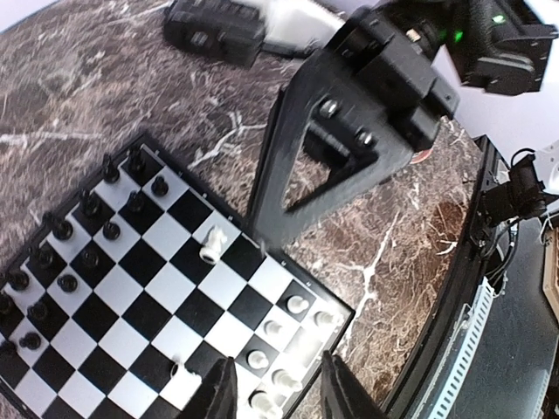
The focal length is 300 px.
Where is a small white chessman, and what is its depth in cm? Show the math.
Position in the image: (210, 253)
Edges: (206, 262), (221, 229)
Size in pixels = sqrt((221 - 206)^2 + (262 - 229)^2) = 36 px
Physical size ≈ 3.2 cm
Distance = focal length * physical size / size in pixels = 300 * 3.2 / 36 = 26.7 cm
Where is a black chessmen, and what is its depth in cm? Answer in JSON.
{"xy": [63, 230], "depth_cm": 20.7}
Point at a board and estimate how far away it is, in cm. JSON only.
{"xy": [154, 309], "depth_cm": 22.5}
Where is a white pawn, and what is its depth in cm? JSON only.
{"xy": [298, 305], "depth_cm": 26.4}
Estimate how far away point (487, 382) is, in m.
0.335
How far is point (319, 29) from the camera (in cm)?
13.4
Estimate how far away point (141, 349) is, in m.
0.211
